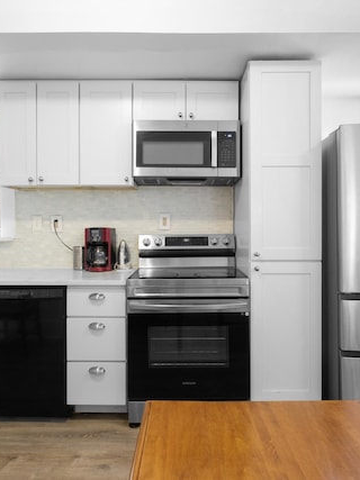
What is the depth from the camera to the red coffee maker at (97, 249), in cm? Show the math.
Edge pixels: (99, 227), (99, 272)
True size across the view ≈ 32.7 cm
Apparent size = 272 − 227 = 45 px
Focal length ≈ 440 px
Depth = focal length × true size / apparent size = 440 × 32.7 / 45 = 319.7 cm
